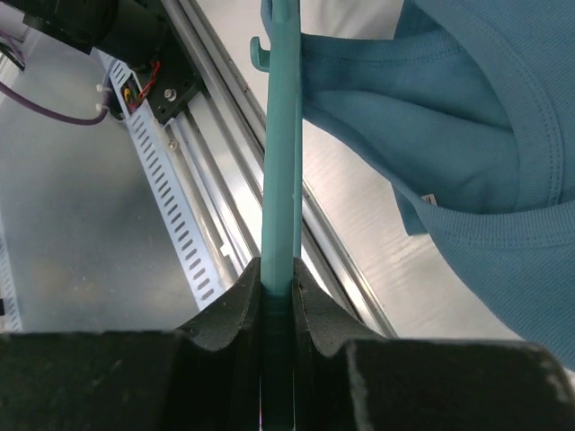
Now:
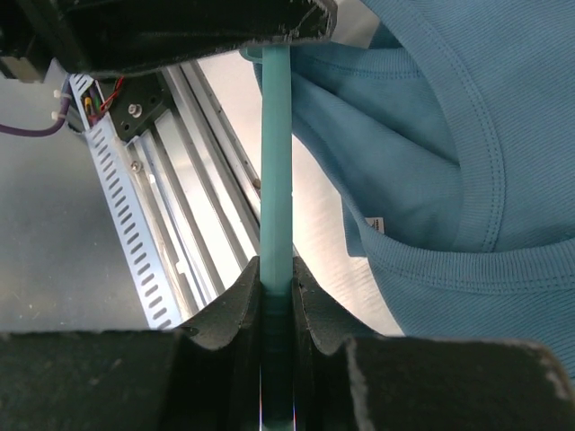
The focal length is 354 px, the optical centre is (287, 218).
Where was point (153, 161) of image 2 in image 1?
[188, 140]
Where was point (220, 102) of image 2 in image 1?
[246, 82]
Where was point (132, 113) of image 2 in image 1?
[168, 97]
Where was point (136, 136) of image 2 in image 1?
[171, 118]
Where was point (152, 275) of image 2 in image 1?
[191, 242]
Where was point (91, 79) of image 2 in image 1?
[129, 71]
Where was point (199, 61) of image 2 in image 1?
[224, 44]
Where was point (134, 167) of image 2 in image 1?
[171, 145]
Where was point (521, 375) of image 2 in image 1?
on the gripper
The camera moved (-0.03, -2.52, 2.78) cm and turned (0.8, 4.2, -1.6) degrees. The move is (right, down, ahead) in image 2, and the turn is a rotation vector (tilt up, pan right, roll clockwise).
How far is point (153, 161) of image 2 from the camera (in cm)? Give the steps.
In image 1: (188, 140)
Lens distortion: small
With the camera's turn undone = (188, 140) rotated by (-0.8, -4.2, 1.6) degrees = (162, 140)
Disparity in y = 140 - 161 = -21 px
Pixels from centre = 140 - 218 = -78 px
Depth = (focal length * move down - pixels from centre * move ahead) / disparity = (354 * (-2.52) - (-78) * 2.78) / (-21) = (-892.08 - (-216.84)) / (-21) = -675.24 / (-21) = 32.2 cm
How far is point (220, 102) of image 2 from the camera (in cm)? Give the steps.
In image 1: (246, 82)
Lens distortion: small
With the camera's turn undone = (246, 82) rotated by (-0.8, -4.2, 1.6) degrees = (224, 85)
Disparity in y = 85 - 102 = -17 px
Pixels from centre = 85 - 218 = -133 px
Depth = (focal length * move down - pixels from centre * move ahead) / disparity = (354 * (-2.52) - (-133) * 2.78) / (-17) = (-892.08 - (-369.74)) / (-17) = -522.34 / (-17) = 30.7 cm
